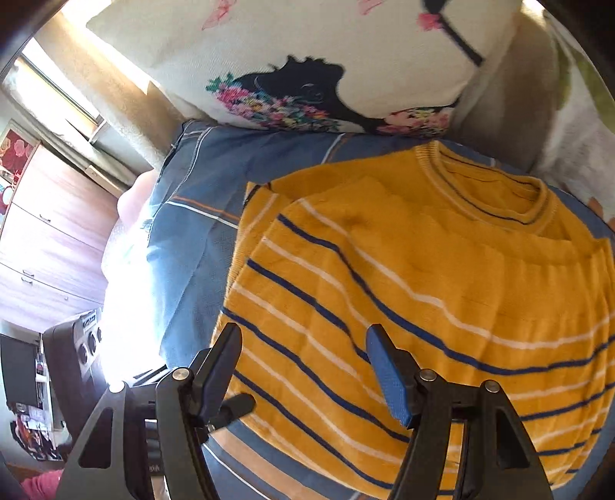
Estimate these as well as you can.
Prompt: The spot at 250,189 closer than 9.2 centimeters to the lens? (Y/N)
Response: N

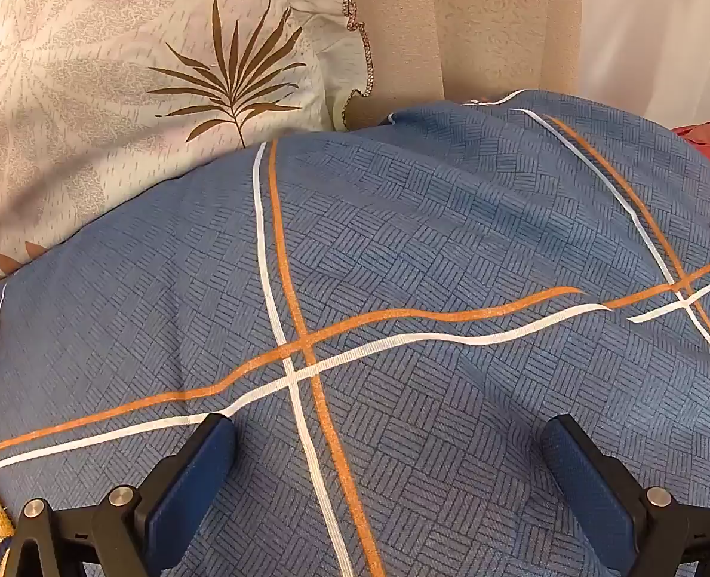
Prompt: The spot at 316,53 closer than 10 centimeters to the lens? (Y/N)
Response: N

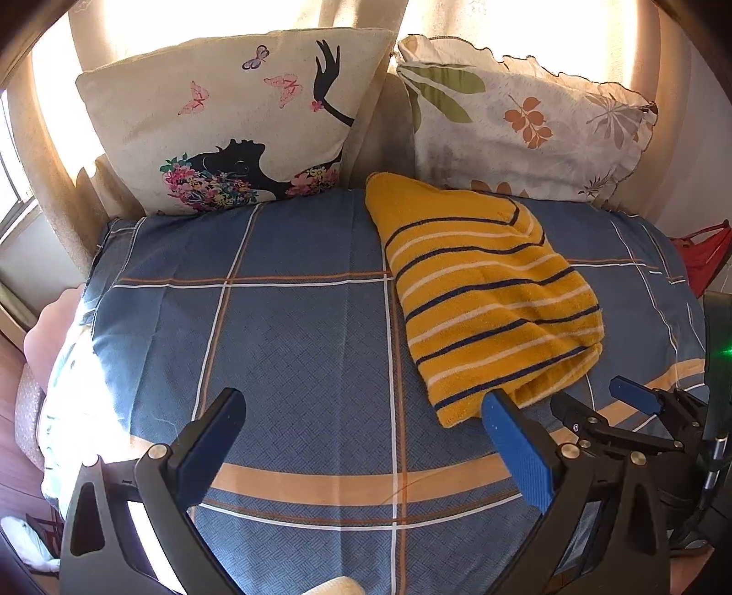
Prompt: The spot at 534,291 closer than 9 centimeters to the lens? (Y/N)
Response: N

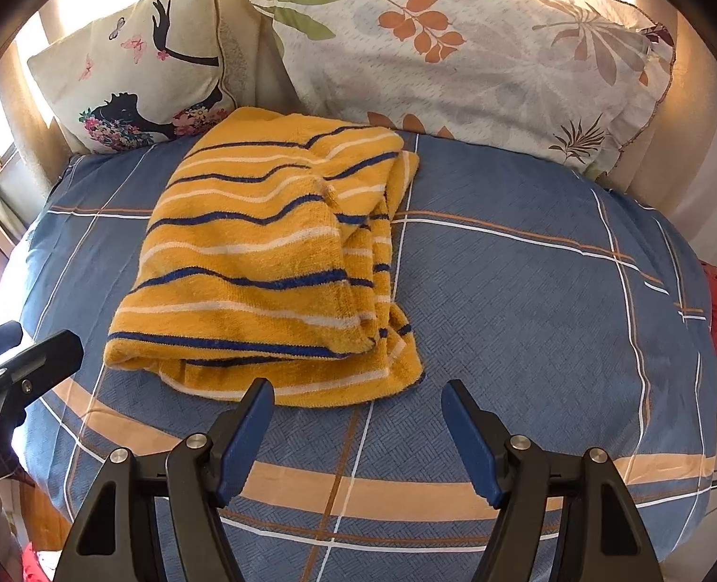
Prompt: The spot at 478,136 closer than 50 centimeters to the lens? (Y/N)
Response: Y

